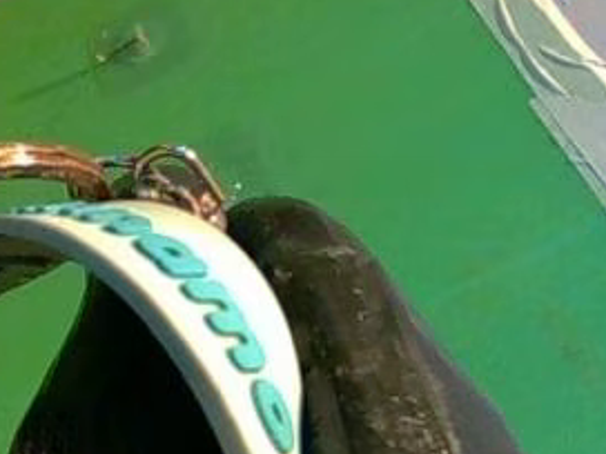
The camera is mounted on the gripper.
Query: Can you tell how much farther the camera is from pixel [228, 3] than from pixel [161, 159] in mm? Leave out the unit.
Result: 414
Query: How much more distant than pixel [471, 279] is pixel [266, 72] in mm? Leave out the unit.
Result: 88
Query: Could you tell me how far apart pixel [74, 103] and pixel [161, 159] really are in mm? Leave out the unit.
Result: 428
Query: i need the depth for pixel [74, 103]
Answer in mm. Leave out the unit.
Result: 496
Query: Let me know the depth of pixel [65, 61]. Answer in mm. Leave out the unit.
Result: 519
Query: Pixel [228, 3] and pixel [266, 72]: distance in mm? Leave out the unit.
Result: 63
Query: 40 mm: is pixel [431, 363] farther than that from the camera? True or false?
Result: True.
